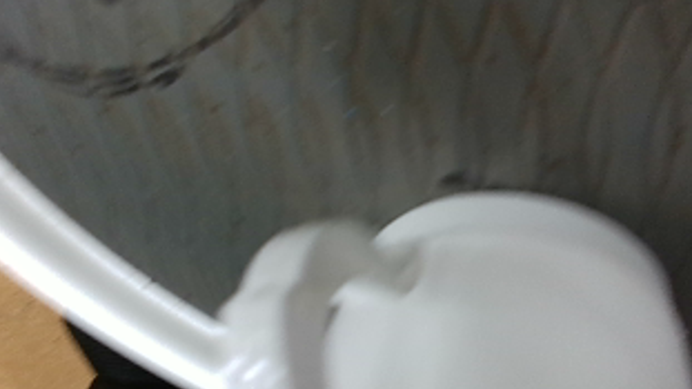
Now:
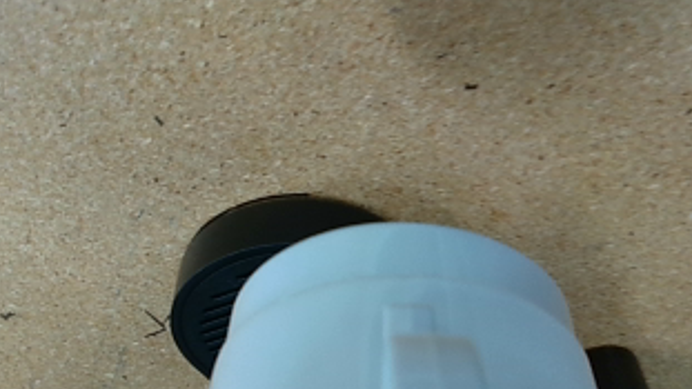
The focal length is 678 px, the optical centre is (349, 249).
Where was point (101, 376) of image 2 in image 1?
[7, 311]
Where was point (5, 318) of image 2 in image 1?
out of view
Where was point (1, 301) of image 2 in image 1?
out of view
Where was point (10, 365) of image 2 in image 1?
out of view
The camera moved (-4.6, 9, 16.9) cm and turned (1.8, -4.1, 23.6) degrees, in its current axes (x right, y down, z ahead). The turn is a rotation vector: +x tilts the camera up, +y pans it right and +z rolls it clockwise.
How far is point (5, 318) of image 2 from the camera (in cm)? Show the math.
Same point in image 1: out of view, so can't triangulate
Depth by eye ≈ 35.1 cm
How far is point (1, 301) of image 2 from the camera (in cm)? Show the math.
Same point in image 1: out of view, so can't triangulate
Depth by eye ≈ 34.1 cm
